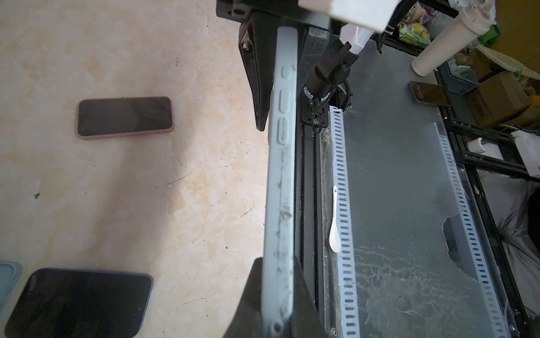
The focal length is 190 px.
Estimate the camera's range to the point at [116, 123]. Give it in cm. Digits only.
34.0

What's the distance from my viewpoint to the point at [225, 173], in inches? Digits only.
14.6

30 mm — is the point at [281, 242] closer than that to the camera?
nope

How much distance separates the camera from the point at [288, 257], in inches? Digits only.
2.5

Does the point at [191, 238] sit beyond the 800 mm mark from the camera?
nope

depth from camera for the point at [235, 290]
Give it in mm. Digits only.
309

